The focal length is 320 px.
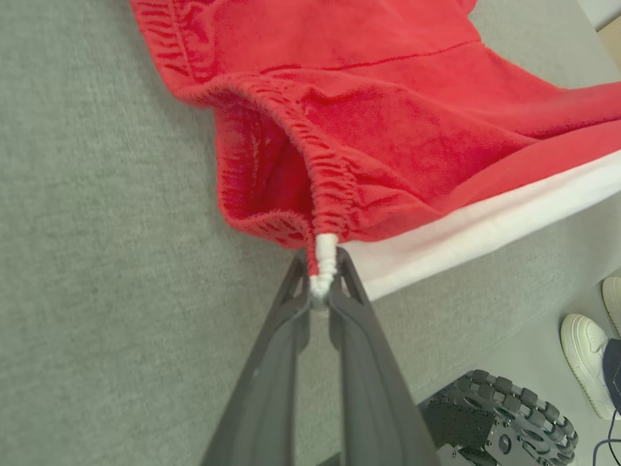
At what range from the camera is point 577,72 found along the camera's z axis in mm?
309

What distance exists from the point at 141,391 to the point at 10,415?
3.8 centimetres

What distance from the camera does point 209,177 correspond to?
0.13 meters

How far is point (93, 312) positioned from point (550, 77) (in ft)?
1.23

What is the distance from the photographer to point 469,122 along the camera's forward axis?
0.561 feet

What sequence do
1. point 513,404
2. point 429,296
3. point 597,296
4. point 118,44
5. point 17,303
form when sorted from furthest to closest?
point 597,296, point 513,404, point 429,296, point 118,44, point 17,303

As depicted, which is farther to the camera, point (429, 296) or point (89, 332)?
point (429, 296)

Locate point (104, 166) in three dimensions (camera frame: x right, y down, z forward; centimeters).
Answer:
(-7.4, -2.4, 11.2)

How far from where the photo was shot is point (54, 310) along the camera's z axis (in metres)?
0.10

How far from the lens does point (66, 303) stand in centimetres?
10.3

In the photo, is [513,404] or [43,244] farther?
[513,404]

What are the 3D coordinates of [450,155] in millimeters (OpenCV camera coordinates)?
(75, -42, 167)

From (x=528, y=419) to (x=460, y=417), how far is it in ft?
0.28

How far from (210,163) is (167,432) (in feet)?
0.33

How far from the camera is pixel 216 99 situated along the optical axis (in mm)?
118

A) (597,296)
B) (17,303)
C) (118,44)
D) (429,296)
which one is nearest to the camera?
(17,303)

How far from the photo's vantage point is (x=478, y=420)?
0.43 m

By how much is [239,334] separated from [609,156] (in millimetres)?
205

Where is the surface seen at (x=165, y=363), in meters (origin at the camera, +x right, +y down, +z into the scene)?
(-0.052, 0.047, 0.114)

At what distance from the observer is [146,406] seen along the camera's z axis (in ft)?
0.36

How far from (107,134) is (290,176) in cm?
6.9

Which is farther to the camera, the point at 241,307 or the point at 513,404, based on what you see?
the point at 513,404

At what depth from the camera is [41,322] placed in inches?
3.93
